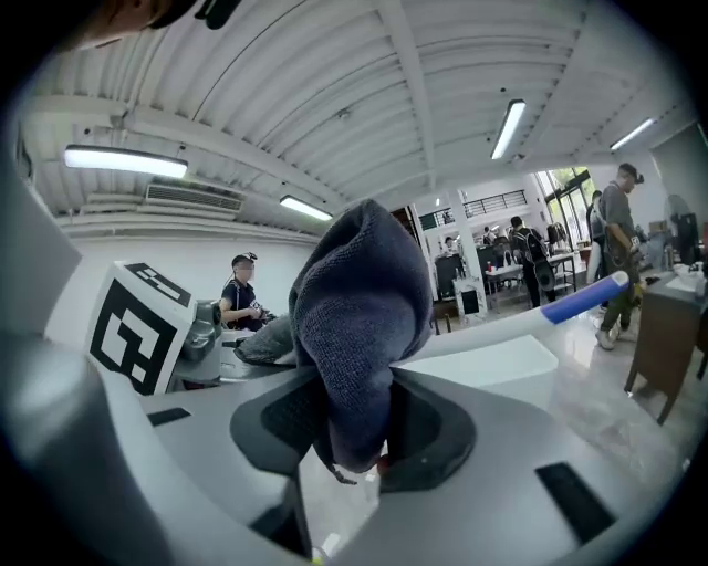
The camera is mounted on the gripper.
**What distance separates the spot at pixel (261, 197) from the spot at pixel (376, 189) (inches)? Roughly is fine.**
79 inches.

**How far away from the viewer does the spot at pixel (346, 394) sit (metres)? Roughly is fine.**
0.07 metres.

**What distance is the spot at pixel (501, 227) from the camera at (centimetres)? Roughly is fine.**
380 centimetres.

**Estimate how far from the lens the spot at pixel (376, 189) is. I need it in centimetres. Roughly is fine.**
288 centimetres.

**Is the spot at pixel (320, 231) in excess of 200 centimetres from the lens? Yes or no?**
Yes.

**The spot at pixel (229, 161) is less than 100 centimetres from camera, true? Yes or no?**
No.

